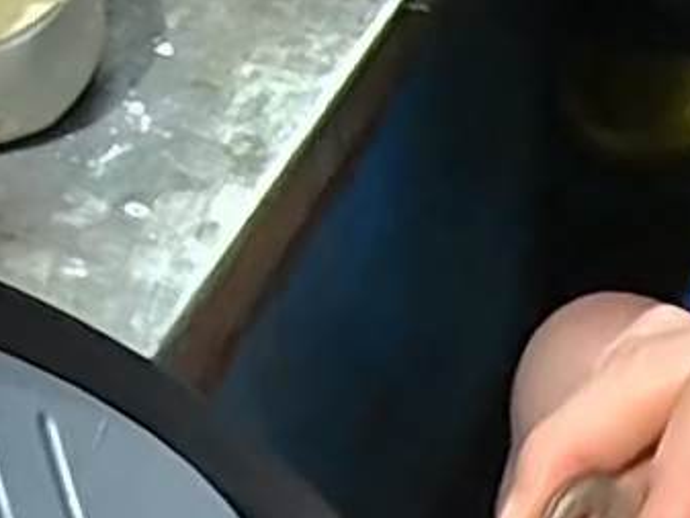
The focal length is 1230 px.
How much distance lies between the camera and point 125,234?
44.3cm

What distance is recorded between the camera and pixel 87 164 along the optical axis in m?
0.46

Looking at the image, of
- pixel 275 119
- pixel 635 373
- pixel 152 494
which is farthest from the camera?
pixel 275 119

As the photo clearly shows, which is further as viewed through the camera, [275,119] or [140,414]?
[275,119]

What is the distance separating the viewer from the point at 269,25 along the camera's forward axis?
495 millimetres

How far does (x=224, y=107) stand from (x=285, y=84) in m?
0.03

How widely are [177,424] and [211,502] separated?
1.8 centimetres

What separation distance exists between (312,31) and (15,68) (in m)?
0.12

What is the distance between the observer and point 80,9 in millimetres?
451

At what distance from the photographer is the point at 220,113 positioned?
0.47 m

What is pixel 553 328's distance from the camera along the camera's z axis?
65.2cm

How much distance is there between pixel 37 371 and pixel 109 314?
17.2 centimetres

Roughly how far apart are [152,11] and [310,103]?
0.09 metres

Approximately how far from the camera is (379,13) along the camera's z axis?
494 millimetres

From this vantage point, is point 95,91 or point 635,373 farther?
point 95,91

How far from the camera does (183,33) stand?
497mm

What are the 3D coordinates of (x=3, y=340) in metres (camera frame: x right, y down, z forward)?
(-0.068, 0.016, 0.251)

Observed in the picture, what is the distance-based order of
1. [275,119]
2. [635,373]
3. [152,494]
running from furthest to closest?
[275,119] → [152,494] → [635,373]

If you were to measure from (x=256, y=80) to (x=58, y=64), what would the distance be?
0.251 feet

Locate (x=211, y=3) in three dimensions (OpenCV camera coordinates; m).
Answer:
(-0.055, -0.106, 0.506)

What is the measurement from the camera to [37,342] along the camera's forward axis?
25.6 centimetres

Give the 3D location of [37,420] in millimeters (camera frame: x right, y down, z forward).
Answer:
(-61, 32, 252)

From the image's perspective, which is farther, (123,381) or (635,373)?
(123,381)
